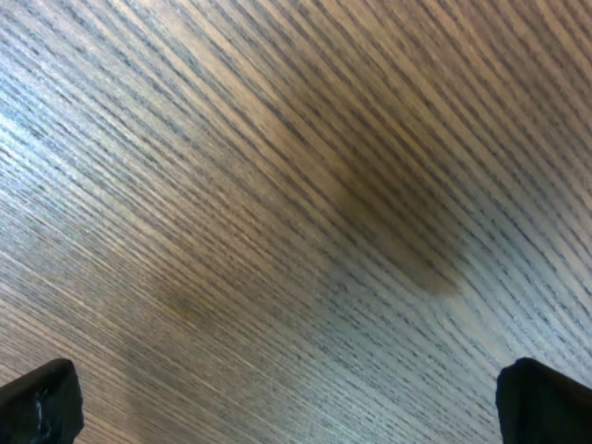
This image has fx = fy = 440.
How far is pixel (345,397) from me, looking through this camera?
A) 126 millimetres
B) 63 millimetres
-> A
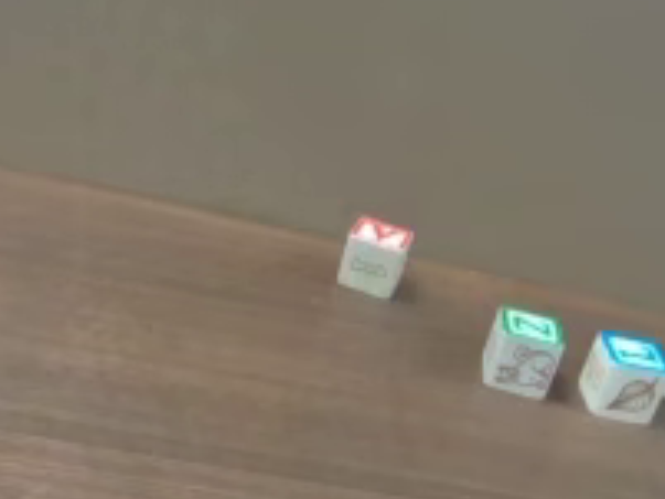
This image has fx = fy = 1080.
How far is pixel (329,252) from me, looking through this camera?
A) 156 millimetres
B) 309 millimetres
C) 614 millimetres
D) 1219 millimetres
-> C
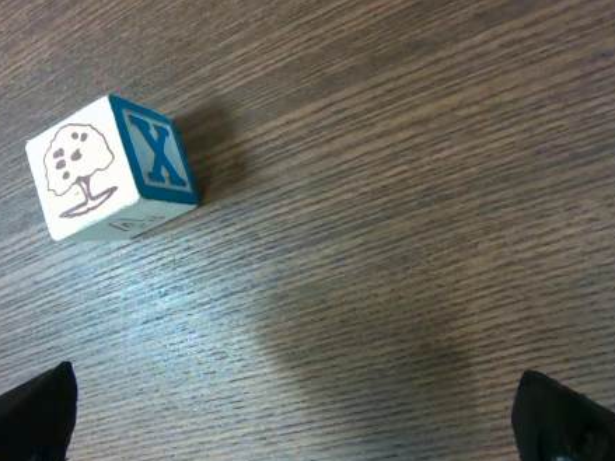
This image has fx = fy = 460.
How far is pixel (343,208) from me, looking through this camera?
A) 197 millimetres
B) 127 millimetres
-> B
